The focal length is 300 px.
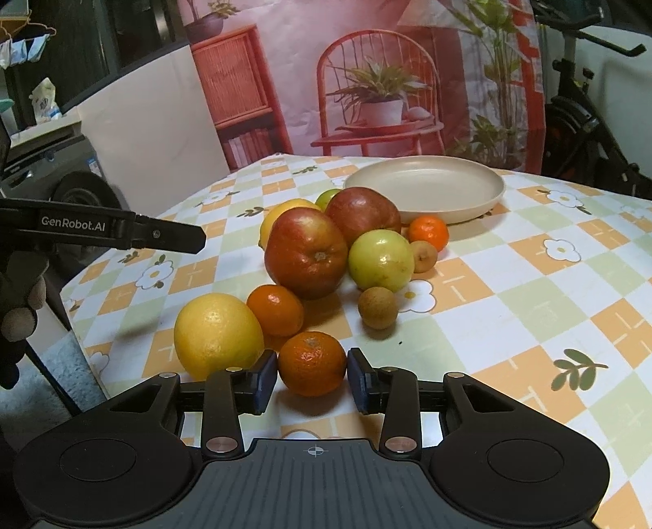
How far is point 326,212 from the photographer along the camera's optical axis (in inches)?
9.80

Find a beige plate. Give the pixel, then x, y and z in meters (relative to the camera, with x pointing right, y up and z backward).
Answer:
(428, 183), at (0.151, 0.131, -0.360)

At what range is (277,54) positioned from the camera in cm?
70.4

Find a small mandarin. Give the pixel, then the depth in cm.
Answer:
(312, 363), 12.9 cm

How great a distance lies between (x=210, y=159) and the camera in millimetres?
1144

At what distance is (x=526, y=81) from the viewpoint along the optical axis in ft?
2.40

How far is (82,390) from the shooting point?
21.4cm

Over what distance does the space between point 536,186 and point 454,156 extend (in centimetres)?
71.7

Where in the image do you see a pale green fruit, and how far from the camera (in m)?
(381,261), 0.199 m

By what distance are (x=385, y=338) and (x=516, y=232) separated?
0.605 feet

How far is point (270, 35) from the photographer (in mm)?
663

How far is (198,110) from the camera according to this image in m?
1.02

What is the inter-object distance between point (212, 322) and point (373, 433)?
4.09 inches

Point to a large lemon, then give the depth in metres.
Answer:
(218,336), 0.155 metres

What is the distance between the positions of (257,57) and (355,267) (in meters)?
0.84

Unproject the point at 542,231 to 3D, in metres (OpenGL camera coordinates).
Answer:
(0.232, 0.053, -0.238)

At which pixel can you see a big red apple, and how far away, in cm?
(307, 252), 19.6 cm

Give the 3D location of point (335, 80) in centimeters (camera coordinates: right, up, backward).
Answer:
(7.1, 61.8, -76.9)

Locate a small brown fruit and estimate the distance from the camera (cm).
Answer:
(377, 307), 18.6 cm

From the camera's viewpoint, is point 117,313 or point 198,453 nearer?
point 198,453

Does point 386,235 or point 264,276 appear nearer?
point 386,235

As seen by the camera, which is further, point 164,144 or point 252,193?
point 164,144

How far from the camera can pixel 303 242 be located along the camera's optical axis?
0.20 metres
